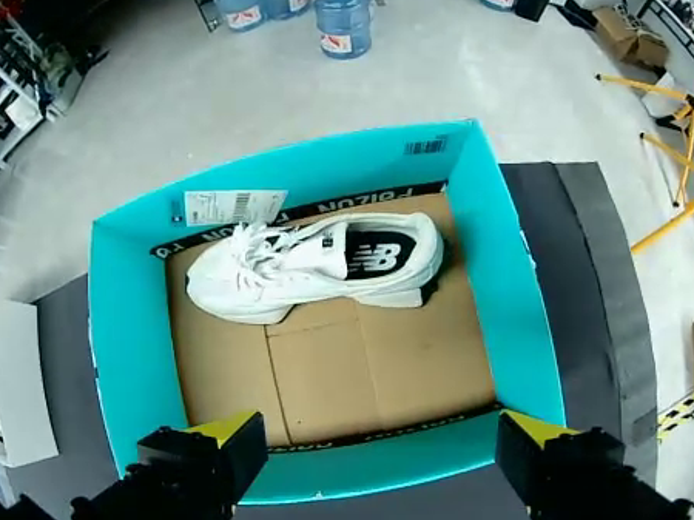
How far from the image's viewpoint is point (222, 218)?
354 mm

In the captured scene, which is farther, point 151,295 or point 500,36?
point 500,36

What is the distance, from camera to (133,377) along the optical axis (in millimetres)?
279

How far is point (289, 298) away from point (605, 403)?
0.440 metres

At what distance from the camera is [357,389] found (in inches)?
13.72

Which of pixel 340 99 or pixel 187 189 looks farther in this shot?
pixel 340 99

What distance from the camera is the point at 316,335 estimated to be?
0.369 metres

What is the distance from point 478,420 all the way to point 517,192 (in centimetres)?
30.8

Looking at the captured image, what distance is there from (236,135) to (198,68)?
78.2 centimetres

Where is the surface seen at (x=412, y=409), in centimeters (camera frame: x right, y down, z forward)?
(7.3, 17.0, 33.5)

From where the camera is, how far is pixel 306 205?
37.2cm

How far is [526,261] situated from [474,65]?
171.3cm

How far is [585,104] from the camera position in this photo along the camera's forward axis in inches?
52.58

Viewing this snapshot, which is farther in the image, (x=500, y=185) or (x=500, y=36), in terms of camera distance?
(x=500, y=36)

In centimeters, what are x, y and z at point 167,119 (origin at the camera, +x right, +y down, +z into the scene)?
(-104.2, -82.6, 153.4)

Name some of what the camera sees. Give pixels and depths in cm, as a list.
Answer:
- white shoe [320, 263]: 28.7 cm
- teal shoebox [124, 351]: 27.9 cm

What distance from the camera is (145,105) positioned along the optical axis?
63.35 inches

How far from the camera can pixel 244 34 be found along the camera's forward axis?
1.686 m
